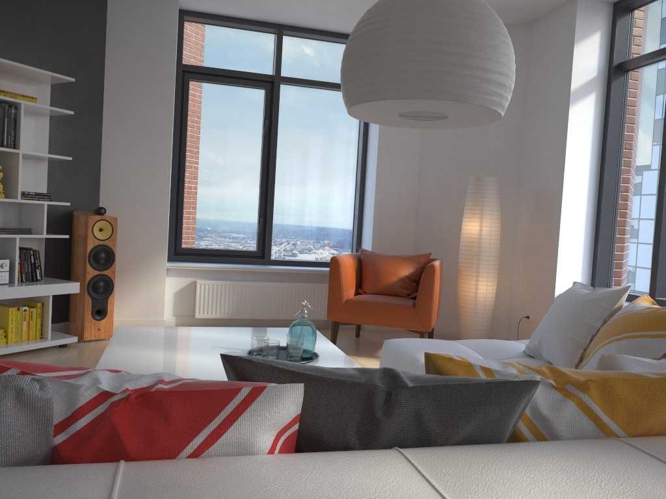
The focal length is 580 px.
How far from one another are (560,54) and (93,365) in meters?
4.37

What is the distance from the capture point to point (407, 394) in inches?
38.3

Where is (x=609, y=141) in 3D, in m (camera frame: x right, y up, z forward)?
(2.27, 0.88, 4.73)

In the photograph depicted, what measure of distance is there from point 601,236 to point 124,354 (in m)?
3.90

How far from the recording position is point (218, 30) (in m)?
5.68

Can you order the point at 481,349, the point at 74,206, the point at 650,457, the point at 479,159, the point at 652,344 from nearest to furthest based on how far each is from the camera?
the point at 650,457 → the point at 652,344 → the point at 481,349 → the point at 74,206 → the point at 479,159

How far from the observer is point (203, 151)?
571 centimetres

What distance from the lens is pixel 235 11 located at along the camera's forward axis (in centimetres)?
543

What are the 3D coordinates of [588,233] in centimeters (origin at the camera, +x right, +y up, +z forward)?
(212, 13, 479)

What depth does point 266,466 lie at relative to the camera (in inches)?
31.4

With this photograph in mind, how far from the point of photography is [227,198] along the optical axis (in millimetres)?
5800

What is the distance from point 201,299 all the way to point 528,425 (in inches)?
181

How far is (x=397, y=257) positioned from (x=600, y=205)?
1.73 meters

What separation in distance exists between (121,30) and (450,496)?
17.1 feet

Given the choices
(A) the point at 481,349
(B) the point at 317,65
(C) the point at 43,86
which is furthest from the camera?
(B) the point at 317,65

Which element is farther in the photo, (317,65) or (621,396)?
(317,65)

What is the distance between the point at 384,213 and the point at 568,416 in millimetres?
4729

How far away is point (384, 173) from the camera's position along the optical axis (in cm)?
572

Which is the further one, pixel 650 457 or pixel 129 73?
pixel 129 73

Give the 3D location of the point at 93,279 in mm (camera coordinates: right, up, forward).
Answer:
(-1895, -234, 4561)

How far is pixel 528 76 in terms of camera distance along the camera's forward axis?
17.2ft

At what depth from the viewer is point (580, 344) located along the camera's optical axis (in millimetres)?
2701

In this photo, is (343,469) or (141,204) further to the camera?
(141,204)
